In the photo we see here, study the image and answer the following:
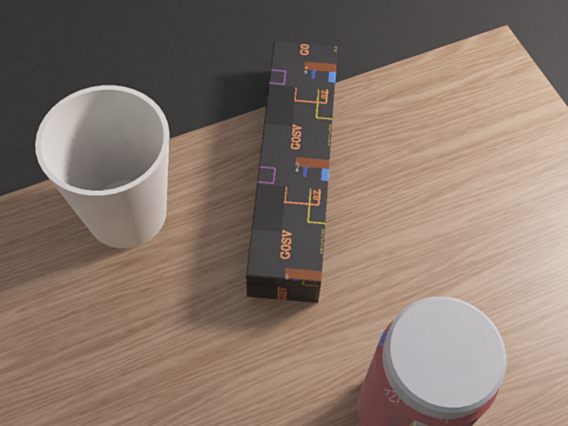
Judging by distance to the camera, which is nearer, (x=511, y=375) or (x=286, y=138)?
(x=511, y=375)

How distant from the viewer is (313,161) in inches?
20.32

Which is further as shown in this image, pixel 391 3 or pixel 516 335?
pixel 391 3

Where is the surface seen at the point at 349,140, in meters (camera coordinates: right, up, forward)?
(0.047, 0.052, 0.566)

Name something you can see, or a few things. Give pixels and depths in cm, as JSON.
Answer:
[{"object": "jar", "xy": [433, 367], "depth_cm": 36.8}]

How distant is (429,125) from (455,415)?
0.264m

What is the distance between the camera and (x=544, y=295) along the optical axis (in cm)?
51.2

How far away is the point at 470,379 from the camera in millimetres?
366

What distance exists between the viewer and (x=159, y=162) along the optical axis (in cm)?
44.7

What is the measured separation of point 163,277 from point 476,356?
222mm

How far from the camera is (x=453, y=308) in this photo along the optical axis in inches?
15.08

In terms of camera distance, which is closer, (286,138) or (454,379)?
(454,379)

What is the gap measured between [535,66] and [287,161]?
8.86 inches

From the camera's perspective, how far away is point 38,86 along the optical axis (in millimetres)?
584

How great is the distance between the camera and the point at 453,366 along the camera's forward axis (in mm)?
369

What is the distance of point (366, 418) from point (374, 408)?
31 millimetres

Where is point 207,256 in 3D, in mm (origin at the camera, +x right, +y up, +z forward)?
(-51, -29, 519)

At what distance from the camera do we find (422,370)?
1.206ft
